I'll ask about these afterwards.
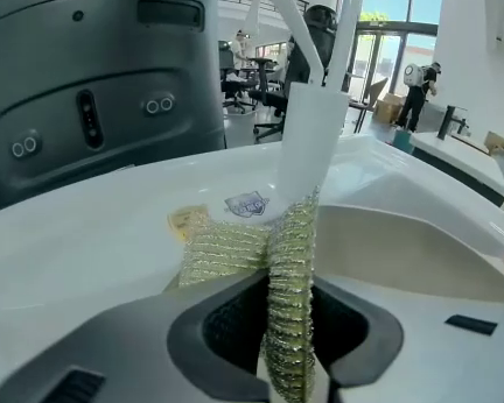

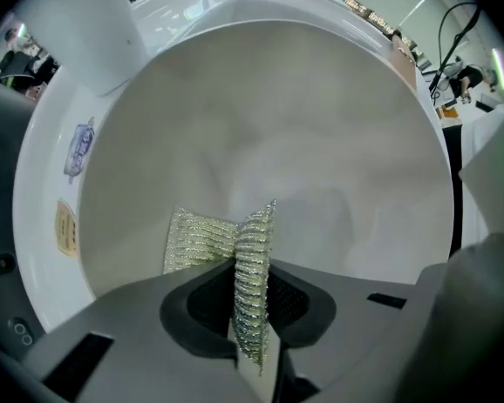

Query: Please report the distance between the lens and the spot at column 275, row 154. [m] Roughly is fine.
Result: 0.12 meters.
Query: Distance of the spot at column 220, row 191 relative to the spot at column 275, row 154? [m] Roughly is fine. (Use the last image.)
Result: 0.06 meters.
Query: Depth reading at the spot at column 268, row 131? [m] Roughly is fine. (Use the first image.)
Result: 1.45 meters.
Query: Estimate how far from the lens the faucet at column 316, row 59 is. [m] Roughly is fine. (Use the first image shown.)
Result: 0.12 meters.
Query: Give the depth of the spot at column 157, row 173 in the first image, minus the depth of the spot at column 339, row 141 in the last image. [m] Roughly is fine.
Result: 0.05 meters.
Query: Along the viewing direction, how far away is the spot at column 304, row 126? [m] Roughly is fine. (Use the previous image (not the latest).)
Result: 0.13 meters.
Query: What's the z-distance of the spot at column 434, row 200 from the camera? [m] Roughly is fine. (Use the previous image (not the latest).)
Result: 0.18 meters.
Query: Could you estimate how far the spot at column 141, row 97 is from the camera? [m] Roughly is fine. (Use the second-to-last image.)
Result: 0.24 meters.
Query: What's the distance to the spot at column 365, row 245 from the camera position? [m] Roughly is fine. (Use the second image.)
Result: 0.11 meters.
